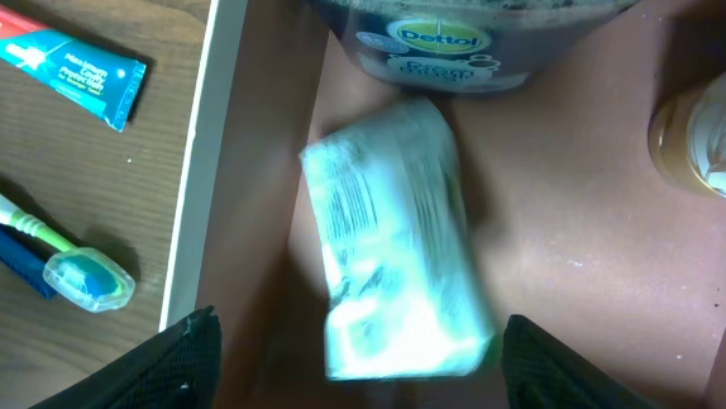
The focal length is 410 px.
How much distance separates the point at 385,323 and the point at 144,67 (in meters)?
0.159

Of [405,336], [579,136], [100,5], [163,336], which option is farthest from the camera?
[100,5]

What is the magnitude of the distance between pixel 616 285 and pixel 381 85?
0.131 meters

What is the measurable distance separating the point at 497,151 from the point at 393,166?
0.052 meters

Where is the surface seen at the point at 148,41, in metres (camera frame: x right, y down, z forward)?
(-0.103, -0.079, 0.193)

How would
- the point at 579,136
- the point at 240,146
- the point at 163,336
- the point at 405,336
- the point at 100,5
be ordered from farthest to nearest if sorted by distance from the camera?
1. the point at 100,5
2. the point at 579,136
3. the point at 405,336
4. the point at 240,146
5. the point at 163,336

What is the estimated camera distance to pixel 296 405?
0.626 ft

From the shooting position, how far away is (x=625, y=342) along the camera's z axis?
0.176 metres

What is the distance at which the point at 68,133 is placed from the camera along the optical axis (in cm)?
20.4

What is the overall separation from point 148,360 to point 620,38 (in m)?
0.192

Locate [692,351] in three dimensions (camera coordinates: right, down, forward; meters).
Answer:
(0.137, 0.061, 0.173)

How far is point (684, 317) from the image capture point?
0.172 metres

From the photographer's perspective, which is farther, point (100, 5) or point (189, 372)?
point (100, 5)

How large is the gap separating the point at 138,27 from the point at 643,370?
0.907ft

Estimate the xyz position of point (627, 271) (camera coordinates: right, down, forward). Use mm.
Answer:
(111, 28, 173)

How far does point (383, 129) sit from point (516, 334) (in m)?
0.093

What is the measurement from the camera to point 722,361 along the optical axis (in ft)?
0.558

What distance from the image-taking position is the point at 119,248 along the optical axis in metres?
0.206

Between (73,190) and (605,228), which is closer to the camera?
(605,228)

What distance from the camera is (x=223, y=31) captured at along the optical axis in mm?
93

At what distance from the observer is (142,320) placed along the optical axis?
8.20 inches

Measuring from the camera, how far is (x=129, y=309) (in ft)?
0.685

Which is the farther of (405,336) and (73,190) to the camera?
(73,190)
